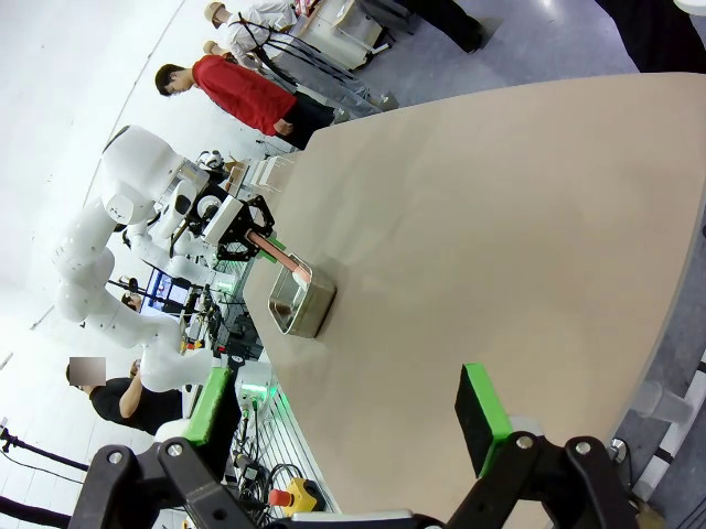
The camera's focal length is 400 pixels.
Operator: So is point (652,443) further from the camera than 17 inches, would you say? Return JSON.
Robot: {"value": true}
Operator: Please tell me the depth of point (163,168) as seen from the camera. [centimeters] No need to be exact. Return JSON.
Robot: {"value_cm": 56}
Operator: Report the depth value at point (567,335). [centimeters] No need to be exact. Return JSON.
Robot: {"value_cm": 30}
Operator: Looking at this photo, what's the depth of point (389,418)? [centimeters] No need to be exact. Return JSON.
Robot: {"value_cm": 46}
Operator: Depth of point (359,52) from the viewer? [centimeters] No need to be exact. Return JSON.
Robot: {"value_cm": 404}
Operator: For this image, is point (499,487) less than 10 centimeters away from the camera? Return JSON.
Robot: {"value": true}
